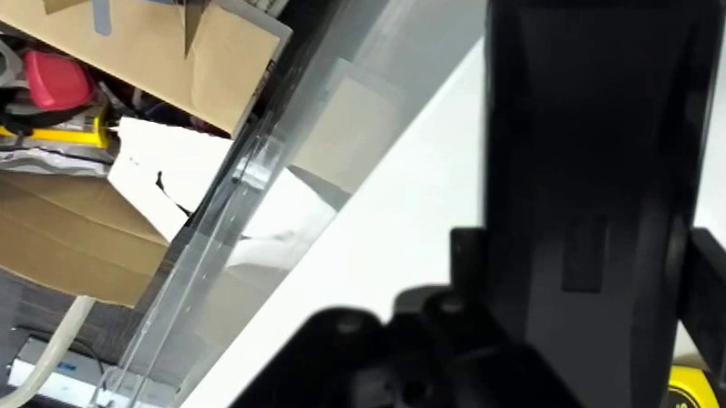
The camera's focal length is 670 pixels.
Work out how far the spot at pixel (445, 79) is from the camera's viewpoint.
Approx. 23.1 centimeters.
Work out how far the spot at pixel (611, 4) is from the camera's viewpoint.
Approx. 12.9 centimeters.
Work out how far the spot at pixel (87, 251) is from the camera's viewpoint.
Approx. 124.1 centimeters.
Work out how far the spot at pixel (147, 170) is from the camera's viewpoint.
Approx. 121.0 centimeters.
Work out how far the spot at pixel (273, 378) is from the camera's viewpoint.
Approx. 10.6 centimeters.
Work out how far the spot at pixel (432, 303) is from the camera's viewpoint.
Approx. 12.5 centimeters.
